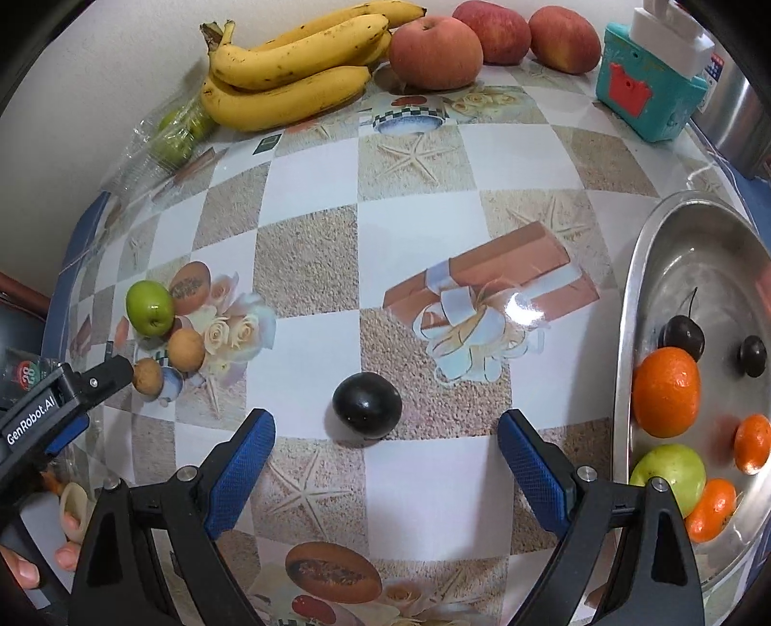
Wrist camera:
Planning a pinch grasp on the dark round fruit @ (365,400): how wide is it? 27 mm
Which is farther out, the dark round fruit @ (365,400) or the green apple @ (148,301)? the green apple
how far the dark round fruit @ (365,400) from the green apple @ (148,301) 157 mm
